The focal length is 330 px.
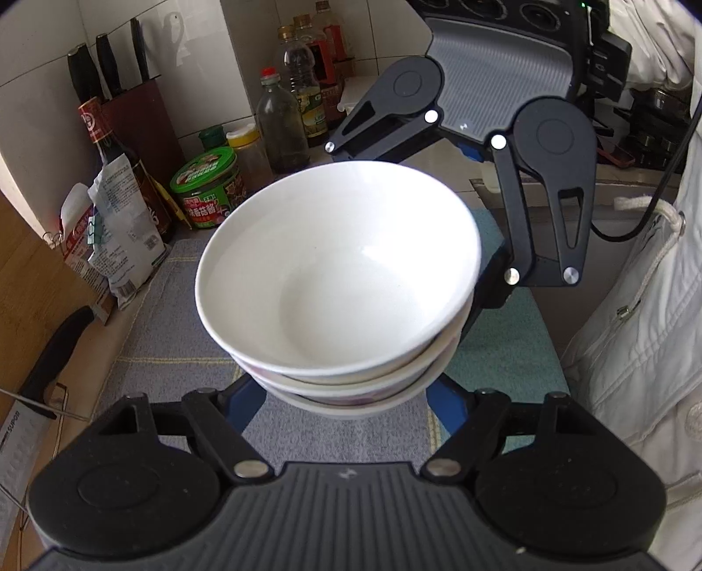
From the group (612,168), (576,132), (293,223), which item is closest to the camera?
(576,132)

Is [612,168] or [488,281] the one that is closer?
[488,281]

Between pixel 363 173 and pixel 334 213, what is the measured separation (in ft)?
0.081

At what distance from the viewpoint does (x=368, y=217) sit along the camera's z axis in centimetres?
15.4

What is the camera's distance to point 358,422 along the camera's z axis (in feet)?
0.717

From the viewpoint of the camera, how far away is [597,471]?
0.045 m

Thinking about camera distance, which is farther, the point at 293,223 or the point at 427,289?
the point at 293,223

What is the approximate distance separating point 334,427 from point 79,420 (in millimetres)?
281

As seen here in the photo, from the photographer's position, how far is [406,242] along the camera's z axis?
0.478 ft

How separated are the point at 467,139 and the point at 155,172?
43.9 centimetres

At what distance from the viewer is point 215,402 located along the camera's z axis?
9.8cm

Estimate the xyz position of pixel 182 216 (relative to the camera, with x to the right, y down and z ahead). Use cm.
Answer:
(-22.7, -10.7, 40.0)

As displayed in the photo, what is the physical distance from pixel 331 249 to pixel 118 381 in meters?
0.278

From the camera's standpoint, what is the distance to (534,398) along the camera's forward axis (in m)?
0.204

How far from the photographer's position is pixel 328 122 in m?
0.579

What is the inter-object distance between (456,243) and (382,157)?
0.078 metres

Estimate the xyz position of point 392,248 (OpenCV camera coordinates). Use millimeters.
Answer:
(21, -22, 151)

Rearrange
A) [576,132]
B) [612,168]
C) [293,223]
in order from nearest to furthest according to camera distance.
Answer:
[576,132] < [293,223] < [612,168]

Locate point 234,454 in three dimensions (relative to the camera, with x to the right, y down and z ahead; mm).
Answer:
(-25, 36, 64)

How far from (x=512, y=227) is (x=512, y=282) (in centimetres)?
2.4

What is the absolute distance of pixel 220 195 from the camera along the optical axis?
0.395 m

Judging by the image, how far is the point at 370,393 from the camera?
0.312ft

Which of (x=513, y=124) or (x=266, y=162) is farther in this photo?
(x=266, y=162)
